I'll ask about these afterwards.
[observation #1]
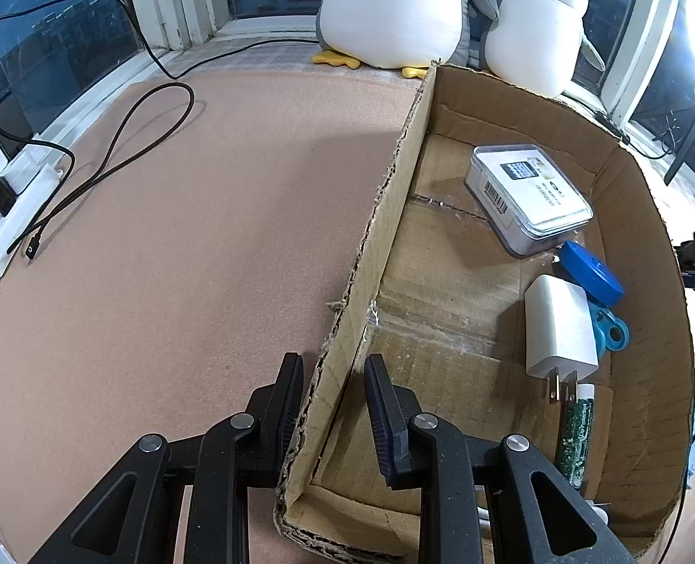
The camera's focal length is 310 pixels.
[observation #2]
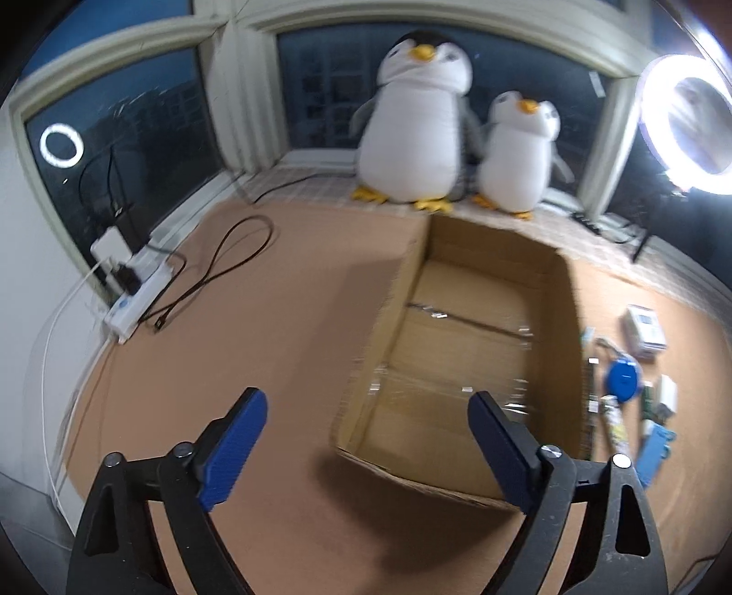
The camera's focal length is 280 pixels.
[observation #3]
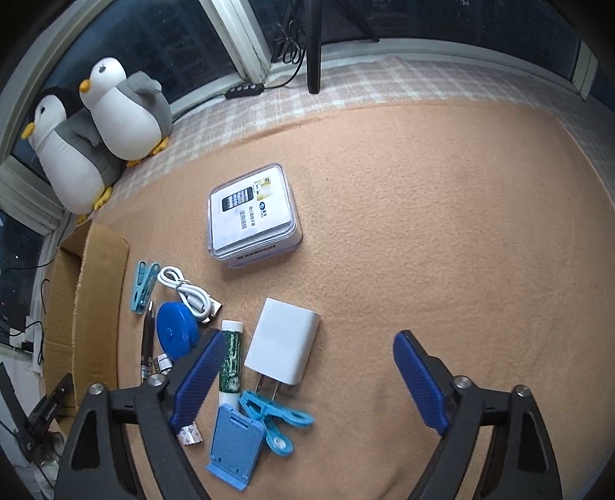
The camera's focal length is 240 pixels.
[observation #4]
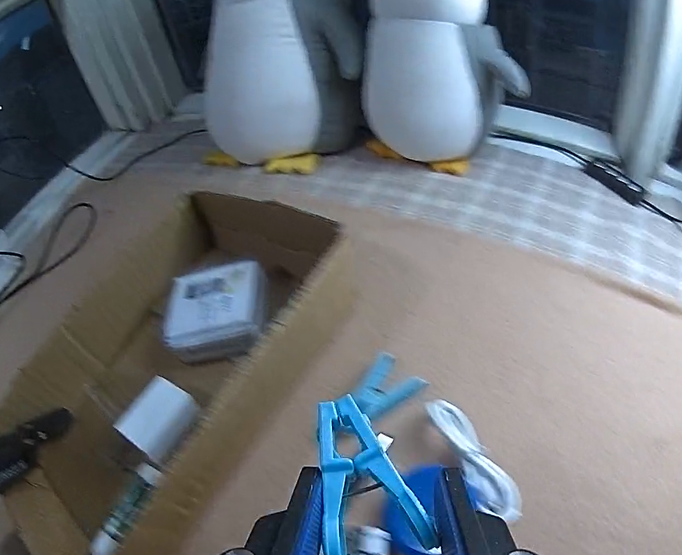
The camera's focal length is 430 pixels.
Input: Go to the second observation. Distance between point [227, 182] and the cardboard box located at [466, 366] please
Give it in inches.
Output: Straight line: 21.9 inches.
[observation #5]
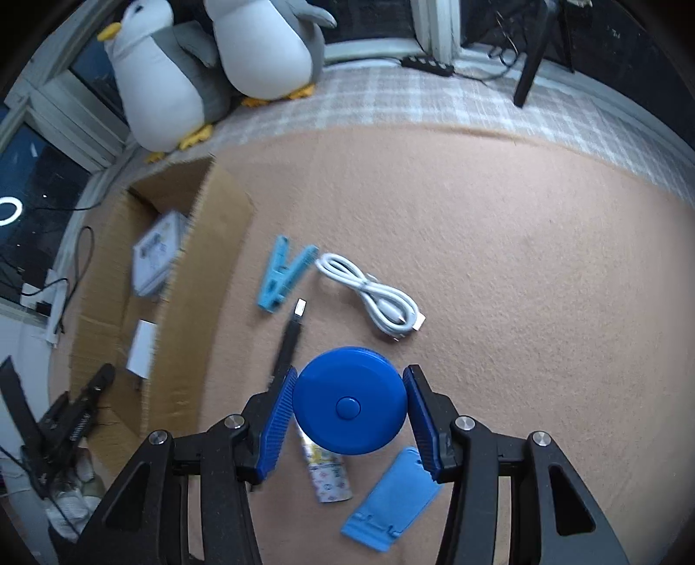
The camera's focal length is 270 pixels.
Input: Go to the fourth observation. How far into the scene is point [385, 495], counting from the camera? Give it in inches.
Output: Point [385, 495] sits about 8.2 inches away.
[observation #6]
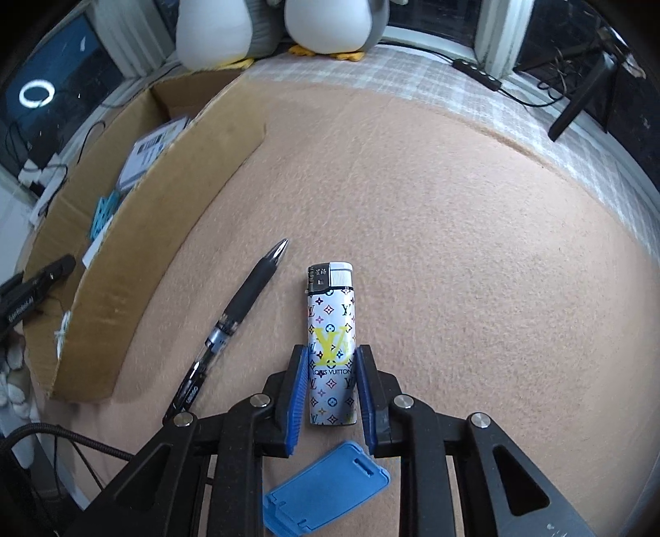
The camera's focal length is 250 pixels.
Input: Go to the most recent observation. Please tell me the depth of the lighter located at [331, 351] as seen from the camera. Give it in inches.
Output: That's 4.4 inches.
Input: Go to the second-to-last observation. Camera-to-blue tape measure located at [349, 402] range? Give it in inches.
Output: That's 4.0 inches.
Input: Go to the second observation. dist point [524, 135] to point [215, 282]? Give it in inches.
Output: Estimated: 19.1 inches.
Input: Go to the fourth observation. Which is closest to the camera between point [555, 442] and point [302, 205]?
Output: Closer: point [555, 442]
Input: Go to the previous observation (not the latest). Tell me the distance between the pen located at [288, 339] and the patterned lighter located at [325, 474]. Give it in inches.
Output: Around 3.6 inches, point to point.
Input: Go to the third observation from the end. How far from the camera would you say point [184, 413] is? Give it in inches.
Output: 9.5 inches or so.
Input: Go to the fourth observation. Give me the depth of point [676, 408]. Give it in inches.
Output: Looks like 7.8 inches.
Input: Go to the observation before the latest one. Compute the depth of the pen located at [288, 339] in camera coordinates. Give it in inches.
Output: The depth is 6.8 inches.
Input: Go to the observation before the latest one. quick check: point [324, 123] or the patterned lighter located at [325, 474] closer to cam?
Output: The patterned lighter located at [325, 474], it seems.
